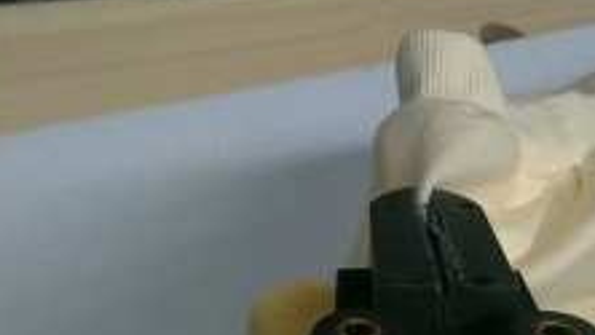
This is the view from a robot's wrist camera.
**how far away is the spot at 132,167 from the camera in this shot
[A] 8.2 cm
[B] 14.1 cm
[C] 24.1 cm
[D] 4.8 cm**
C

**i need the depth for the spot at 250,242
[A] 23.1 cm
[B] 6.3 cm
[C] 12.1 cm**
A

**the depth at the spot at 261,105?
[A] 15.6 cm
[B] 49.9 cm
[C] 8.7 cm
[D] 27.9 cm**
D

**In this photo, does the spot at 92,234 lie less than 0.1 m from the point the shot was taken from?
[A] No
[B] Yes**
A

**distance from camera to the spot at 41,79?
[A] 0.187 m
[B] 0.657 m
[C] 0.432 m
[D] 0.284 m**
D

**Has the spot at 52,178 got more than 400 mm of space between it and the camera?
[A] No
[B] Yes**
A

